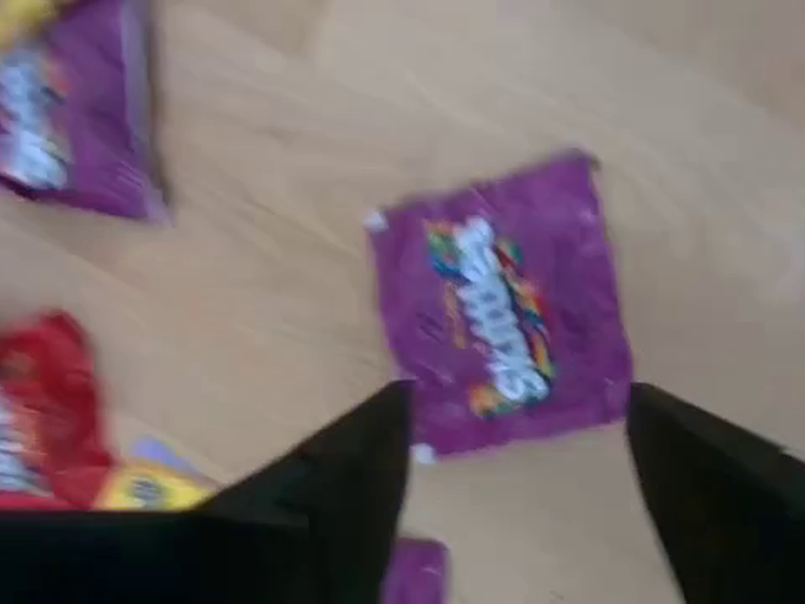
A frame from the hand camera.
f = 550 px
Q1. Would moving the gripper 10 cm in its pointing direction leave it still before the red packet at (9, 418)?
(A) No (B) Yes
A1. A

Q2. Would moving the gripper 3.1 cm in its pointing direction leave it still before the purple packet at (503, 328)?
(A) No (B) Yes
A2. B

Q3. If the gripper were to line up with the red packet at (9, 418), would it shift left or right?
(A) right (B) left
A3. B

